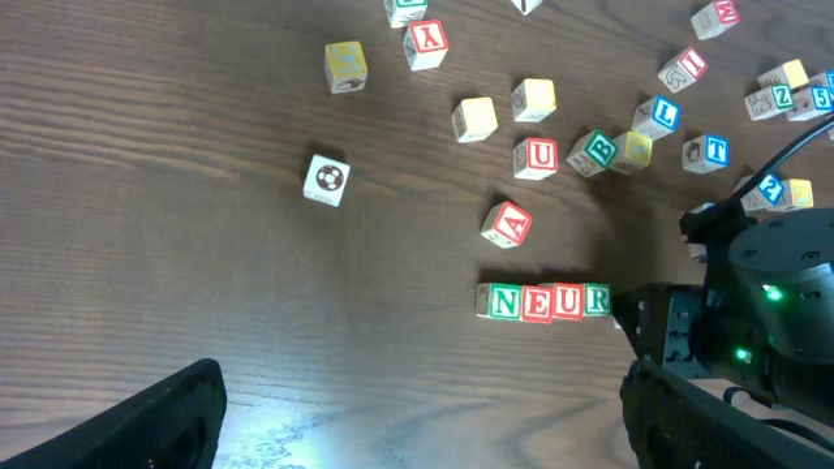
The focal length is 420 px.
**Consider the patterned cube at column 537, row 150. Is the yellow-faced cube at column 345, row 65 to its right or its left in the image?**
left

**From the patterned cube at column 537, row 150, which vertical direction in the image leads to the yellow-faced cube at column 345, row 65? Say up or down.**
up

